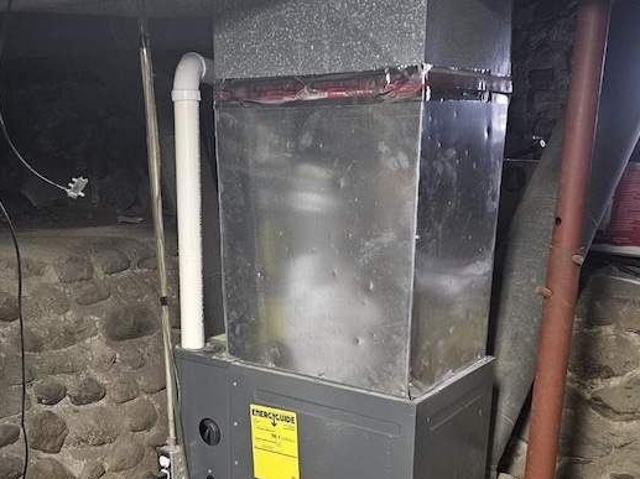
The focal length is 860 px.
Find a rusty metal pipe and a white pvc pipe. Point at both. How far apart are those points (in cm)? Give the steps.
Rusty metal pipe: at (556, 326), depth: about 186.0 cm
White pvc pipe: at (190, 192), depth: about 192.8 cm
Offset in the image plane: about 85.0 cm
Depth offset = 192.8 - 186.0 = 6.8 cm
Distance = sqrt(offset in the image plane^2 + depth offset^2) = sqrt(85.0^2 + 6.8^2) = 85.3 cm
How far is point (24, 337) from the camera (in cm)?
235.0
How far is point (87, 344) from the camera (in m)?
2.52
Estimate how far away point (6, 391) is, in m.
2.33
